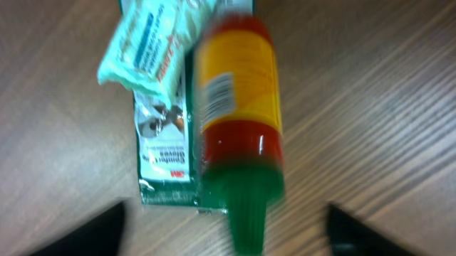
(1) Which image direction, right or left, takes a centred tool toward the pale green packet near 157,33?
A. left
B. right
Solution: A
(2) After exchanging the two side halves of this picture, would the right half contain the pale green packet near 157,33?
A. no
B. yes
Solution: B
